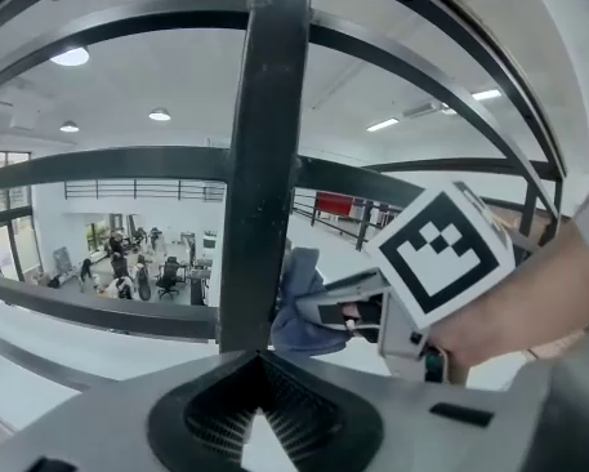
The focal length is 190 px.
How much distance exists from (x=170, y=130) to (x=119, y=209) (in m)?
3.103

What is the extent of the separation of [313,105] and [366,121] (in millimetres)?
1778

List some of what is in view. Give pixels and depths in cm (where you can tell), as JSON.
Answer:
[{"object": "post", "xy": [266, 155]}, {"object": "cloth", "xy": [289, 308], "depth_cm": 22.1}]

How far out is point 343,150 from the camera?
6.363 metres

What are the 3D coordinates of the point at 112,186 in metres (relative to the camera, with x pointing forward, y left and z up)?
(4.643, 5.822, 1.813)

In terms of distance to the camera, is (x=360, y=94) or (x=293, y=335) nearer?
(x=293, y=335)

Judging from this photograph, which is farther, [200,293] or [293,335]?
[200,293]

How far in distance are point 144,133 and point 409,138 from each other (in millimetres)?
8218

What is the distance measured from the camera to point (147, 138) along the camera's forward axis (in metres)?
4.824

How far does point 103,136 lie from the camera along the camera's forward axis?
4.105m

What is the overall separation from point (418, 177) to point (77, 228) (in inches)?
475.56

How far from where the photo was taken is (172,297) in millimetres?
4882

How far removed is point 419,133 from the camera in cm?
516.6

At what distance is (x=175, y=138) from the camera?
514.0 centimetres

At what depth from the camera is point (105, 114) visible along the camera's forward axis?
3.557 m

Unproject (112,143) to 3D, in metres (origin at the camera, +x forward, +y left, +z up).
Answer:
(4.454, 5.780, 3.278)

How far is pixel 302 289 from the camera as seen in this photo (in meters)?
0.222

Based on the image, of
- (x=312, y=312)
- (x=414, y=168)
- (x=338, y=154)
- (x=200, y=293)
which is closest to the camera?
(x=312, y=312)
